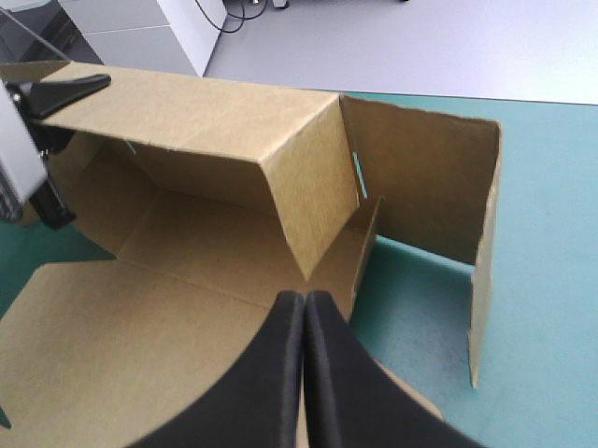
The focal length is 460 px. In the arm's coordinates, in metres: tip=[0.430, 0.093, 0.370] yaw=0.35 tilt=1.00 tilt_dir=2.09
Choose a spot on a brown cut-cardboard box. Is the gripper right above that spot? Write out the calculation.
Brown cut-cardboard box: pixel (219, 189)
Spot straight below the gripper: below the image
Error right in the image ≈ -0.158 m
Error up in the image ≈ 0.258 m
Image right, in the arm's axes = (cos(yaw), sin(yaw)) = (cos(0.35), sin(0.35)) = (0.939, 0.343)
Image up, in the arm's axes = (-sin(yaw), cos(yaw)) = (-0.343, 0.939)
Move = error right * image right + error up * image up = -0.158 * (0.939, 0.343) + 0.258 * (-0.343, 0.939) = (-0.237, 0.188) m
Target = tip + move = (0.430, 0.093) + (-0.237, 0.188) = (0.193, 0.281) m
Distance to move = sqrt((-0.237)^2 + 0.188^2) = 0.303 m
Lined up (within 0.02 m)? 0.303 >= 0.02, so no
